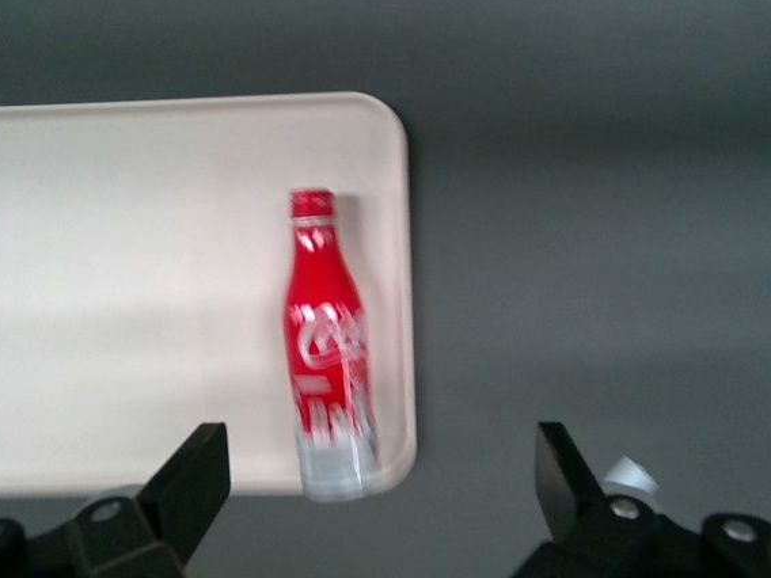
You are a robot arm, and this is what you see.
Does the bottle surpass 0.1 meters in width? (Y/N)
N.
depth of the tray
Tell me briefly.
Its depth is about 0.371 meters.
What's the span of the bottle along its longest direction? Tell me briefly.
Approximately 0.199 meters.
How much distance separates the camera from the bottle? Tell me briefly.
Roughly 0.324 meters from the viewpoint.
